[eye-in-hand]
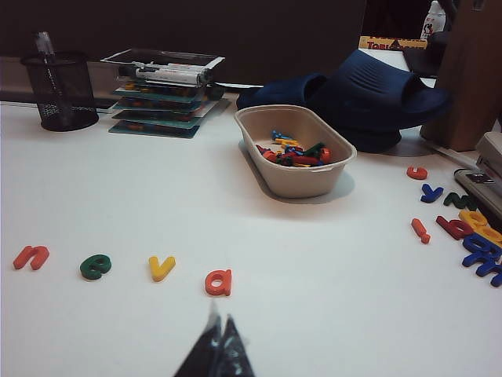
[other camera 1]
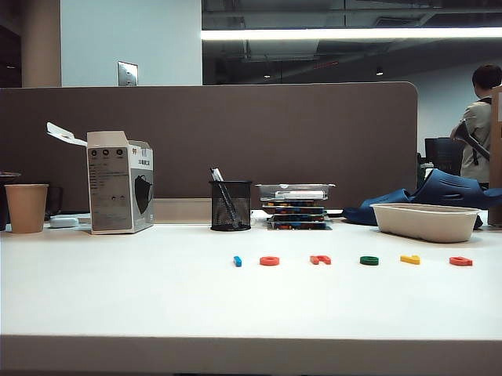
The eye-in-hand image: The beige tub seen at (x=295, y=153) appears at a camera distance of forty-four centimetres.
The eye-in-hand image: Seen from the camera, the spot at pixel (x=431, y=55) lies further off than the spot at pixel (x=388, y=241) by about sixty-three centimetres.
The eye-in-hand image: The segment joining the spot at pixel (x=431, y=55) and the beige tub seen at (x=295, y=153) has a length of seventy-five centimetres.
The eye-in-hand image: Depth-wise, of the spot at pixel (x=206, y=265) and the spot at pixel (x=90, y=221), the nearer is the spot at pixel (x=206, y=265).
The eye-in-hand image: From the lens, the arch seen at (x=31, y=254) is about thirty-one centimetres away.
